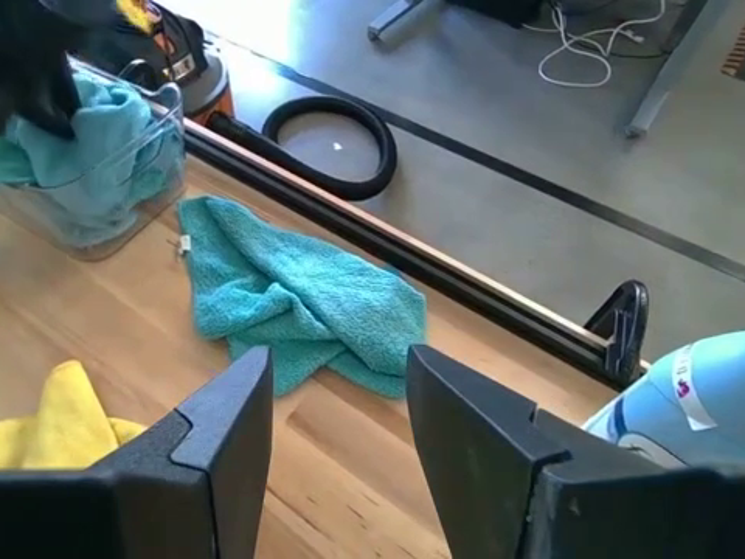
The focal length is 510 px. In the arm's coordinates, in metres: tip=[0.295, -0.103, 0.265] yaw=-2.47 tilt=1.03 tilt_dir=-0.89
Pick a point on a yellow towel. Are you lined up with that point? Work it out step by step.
Yellow towel: at (61, 440)
Where the gripper would land, going straight down: below the image
Gap right in the image ~ -0.182 m
Gap up in the image ~ 0.075 m
Image right, in the arm's axes = (cos(yaw), sin(yaw)) = (cos(-2.47), sin(-2.47)) = (-0.783, -0.622)
Image up, in the arm's axes = (-sin(yaw), cos(yaw)) = (0.622, -0.783)
Move = gap right * image right + gap up * image up = -0.182 * (-0.783, -0.622) + 0.075 * (0.622, -0.783) = (0.189, 0.054) m
Goal = tip + move = (0.295, -0.103) + (0.189, 0.054) = (0.484, -0.049) m
Length of the move = sqrt(0.189**2 + 0.054**2) = 0.197 m
Lined up (within 0.02 m)? 0.197 >= 0.02, so no
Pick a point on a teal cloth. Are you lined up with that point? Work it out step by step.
Teal cloth: at (84, 177)
Where the gripper would land, going straight down: below the image
Gap right in the image ~ -0.192 m
Gap up in the image ~ 0.268 m
Image right, in the arm's axes = (cos(yaw), sin(yaw)) = (cos(-2.47), sin(-2.47)) = (-0.783, -0.622)
Image up, in the arm's axes = (-sin(yaw), cos(yaw)) = (0.622, -0.783)
Move = gap right * image right + gap up * image up = -0.192 * (-0.783, -0.622) + 0.268 * (0.622, -0.783) = (0.317, -0.090) m
Goal = tip + move = (0.295, -0.103) + (0.317, -0.090) = (0.612, -0.193) m
Length of the move = sqrt(0.317**2 + (-0.090)**2) = 0.330 m
Lined up (within 0.02 m)? 0.330 >= 0.02, so no
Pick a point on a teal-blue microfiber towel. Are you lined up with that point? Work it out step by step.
Teal-blue microfiber towel: at (292, 295)
Where the gripper would land, going straight down: below the image
Gap right in the image ~ -0.021 m
Gap up in the image ~ 0.190 m
Image right, in the arm's axes = (cos(yaw), sin(yaw)) = (cos(-2.47), sin(-2.47)) = (-0.783, -0.622)
Image up, in the arm's axes = (-sin(yaw), cos(yaw)) = (0.622, -0.783)
Move = gap right * image right + gap up * image up = -0.021 * (-0.783, -0.622) + 0.190 * (0.622, -0.783) = (0.135, -0.136) m
Goal = tip + move = (0.295, -0.103) + (0.135, -0.136) = (0.430, -0.239) m
Length of the move = sqrt(0.135**2 + (-0.136)**2) = 0.192 m
Lined up (within 0.02 m)? 0.192 >= 0.02, so no
